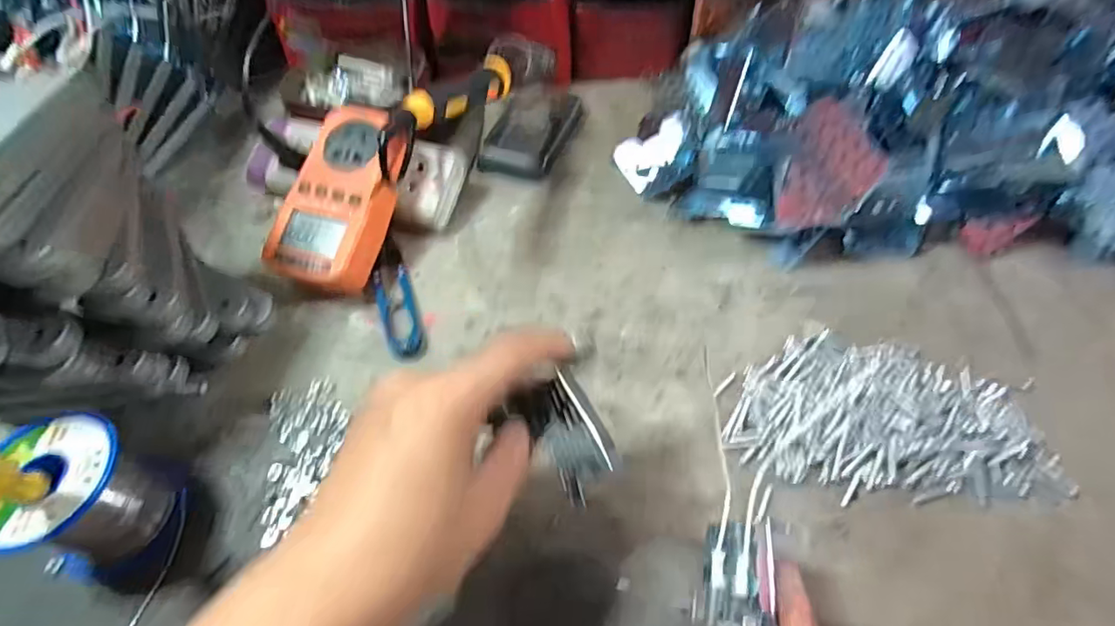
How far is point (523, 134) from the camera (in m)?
0.459
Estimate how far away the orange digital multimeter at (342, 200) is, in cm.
38.6
